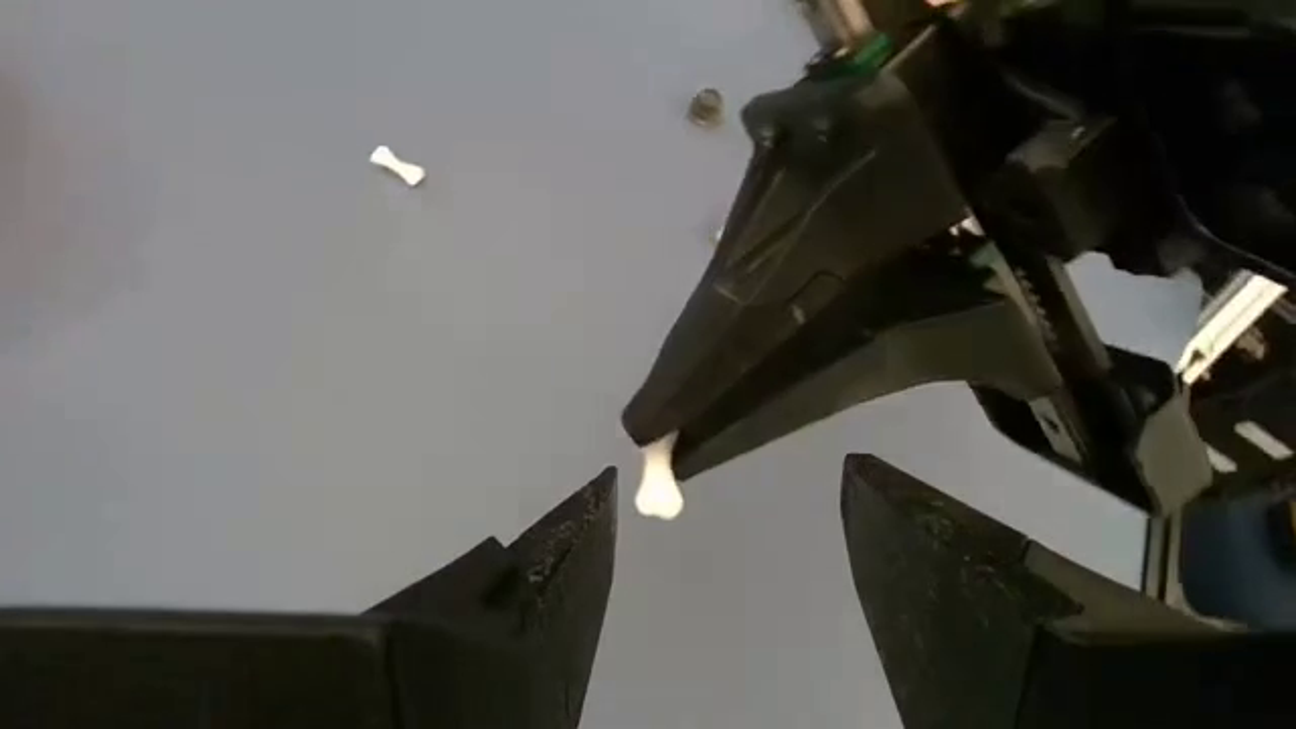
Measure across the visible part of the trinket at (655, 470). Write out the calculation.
True size ≈ 1.7 cm
Edge pixels: (653, 442), (660, 519)
Size in pixels = sqrt((660 - 653)^2 + (519 - 442)^2) = 77 px
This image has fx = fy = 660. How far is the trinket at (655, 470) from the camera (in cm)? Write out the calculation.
Depth = focal length * true size / size in pixels = 660 * 1.7 / 77 = 14.6 cm
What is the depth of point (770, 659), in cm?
26.8
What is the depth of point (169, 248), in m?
0.263
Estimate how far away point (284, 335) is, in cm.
26.3
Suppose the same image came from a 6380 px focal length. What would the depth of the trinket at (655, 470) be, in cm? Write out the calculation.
Depth = focal length * true size / size in pixels = 6380 * 1.7 / 77 = 140.9 cm
